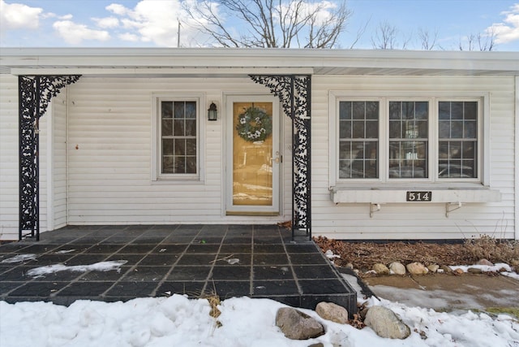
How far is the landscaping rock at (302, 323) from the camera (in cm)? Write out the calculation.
Edges: (276, 311), (323, 334)
Actual size ≈ 39.7 cm
Apparent size = √((323 - 276)² + (334 - 311)²) = 52 px
Focal length ≈ 330 px
Depth = focal length · actual size / apparent size = 330 · 39.7 / 52 = 251.9 cm
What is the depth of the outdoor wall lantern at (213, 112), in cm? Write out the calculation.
Edges: (212, 102), (212, 120)
Actual size ≈ 31.5 cm
Apparent size = 120 - 102 = 18 px
Depth = focal length · actual size / apparent size = 330 · 31.5 / 18 = 577.5 cm
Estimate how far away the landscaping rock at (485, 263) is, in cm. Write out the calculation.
Edges: (476, 262), (493, 264)
Actual size ≈ 23.5 cm
Apparent size = √((493 - 476)² + (264 - 262)²) = 17 px
Depth = focal length · actual size / apparent size = 330 · 23.5 / 17 = 456.2 cm
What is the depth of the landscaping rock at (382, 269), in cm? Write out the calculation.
Edges: (373, 268), (388, 268)
Actual size ≈ 20.9 cm
Apparent size = 388 - 373 = 15 px
Depth = focal length · actual size / apparent size = 330 · 20.9 / 15 = 459.8 cm
